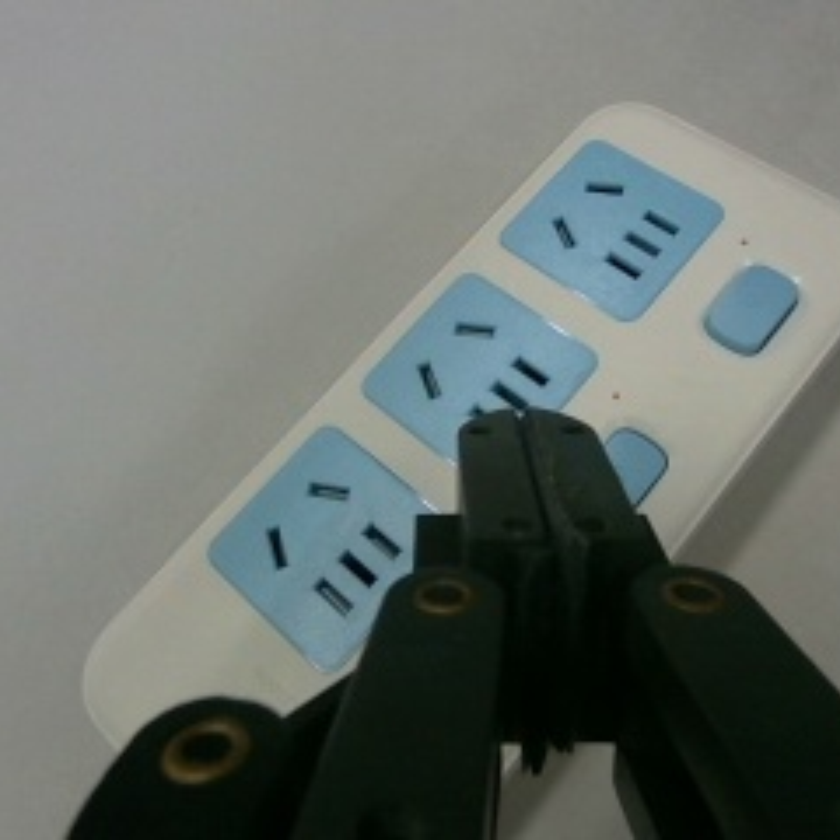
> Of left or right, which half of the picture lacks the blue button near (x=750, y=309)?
left
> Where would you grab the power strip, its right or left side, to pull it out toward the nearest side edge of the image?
right
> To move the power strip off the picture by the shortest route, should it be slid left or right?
right
